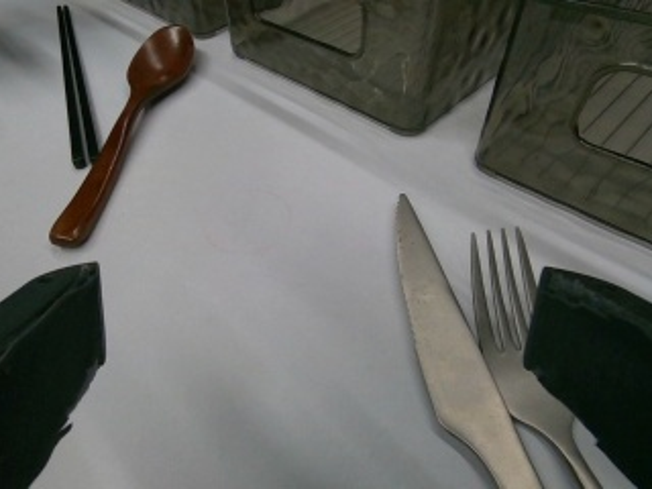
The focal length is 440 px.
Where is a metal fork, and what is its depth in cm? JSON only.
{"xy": [534, 406], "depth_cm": 13.2}
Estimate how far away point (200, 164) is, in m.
0.225
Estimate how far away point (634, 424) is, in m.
0.066
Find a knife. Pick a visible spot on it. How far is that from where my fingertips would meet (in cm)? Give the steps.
Where the fingertips would meet: at (303, 270), depth ≈ 11.2 cm
Knife: at (461, 388), depth ≈ 13.7 cm
Forward = object depth - fingertip depth = 13.7 - 11.2 = 2.5 cm
Right of the fingertips ≈ 5.1 cm
Down from the fingertips ≈ 3.8 cm
Straight-line distance = sqrt(forward^2 + right^2 + down^2) = sqrt(2.5^2 + 5.1^2 + 3.8^2) = 6.8 cm
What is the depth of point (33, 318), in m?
0.065
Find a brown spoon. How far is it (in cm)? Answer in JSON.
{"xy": [159, 68], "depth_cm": 26.7}
